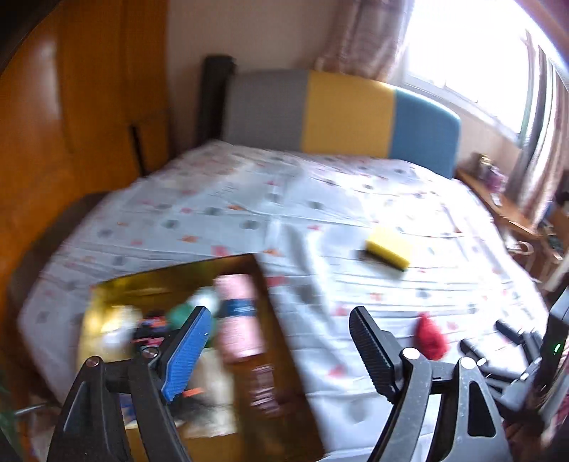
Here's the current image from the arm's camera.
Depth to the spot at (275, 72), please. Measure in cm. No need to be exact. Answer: Close to 75 cm.
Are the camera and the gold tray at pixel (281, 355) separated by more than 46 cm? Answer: No
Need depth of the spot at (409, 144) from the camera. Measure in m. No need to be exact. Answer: Around 0.76 m.
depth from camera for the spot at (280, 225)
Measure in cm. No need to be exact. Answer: Roughly 45 cm from the viewpoint.
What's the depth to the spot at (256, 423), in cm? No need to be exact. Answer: 19 cm.
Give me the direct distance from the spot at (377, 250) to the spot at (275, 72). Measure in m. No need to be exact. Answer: It's about 0.90 m.
